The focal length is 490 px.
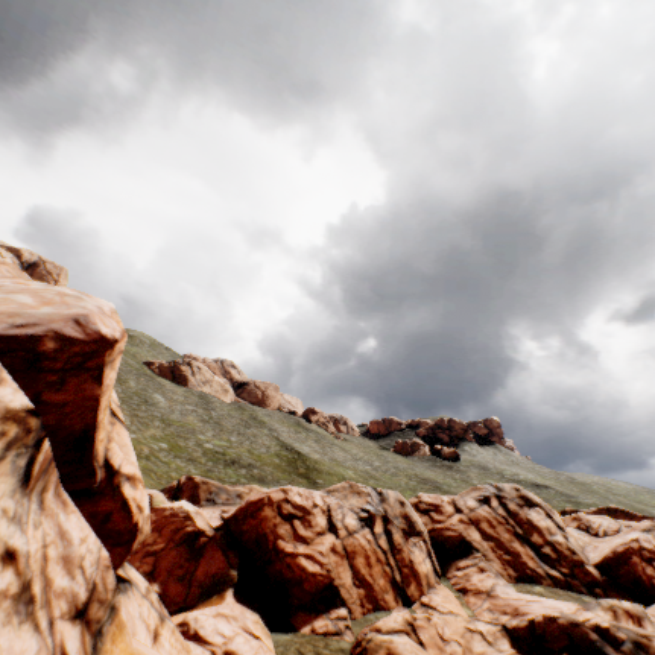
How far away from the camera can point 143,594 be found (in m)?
16.6

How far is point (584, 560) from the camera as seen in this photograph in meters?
36.7

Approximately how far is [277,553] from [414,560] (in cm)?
983

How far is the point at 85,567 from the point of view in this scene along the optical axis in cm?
1013

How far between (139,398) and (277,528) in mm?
47084

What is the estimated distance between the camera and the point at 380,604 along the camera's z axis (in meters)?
27.6

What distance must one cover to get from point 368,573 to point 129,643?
20864 mm

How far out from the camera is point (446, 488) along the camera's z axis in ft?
217

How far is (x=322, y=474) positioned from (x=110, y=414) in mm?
42832

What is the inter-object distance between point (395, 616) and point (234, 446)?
41.2 metres

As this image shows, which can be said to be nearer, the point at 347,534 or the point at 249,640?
the point at 249,640

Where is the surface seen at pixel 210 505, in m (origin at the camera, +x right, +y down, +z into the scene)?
(-8.90, 13.92, 36.54)

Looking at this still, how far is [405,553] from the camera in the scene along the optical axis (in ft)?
100

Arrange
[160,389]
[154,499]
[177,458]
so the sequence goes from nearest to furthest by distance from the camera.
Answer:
[154,499]
[177,458]
[160,389]

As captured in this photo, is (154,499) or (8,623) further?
(154,499)

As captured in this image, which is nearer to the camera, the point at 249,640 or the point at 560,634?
the point at 249,640

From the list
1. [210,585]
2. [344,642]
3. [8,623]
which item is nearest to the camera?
[8,623]

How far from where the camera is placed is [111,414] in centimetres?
1840

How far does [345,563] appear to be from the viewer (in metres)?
27.6

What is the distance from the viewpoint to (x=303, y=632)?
23800mm

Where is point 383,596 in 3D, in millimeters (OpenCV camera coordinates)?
(3465, 16647, 27953)

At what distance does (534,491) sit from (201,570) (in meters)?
61.7

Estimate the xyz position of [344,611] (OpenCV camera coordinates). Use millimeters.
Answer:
(950, 15987, 25455)
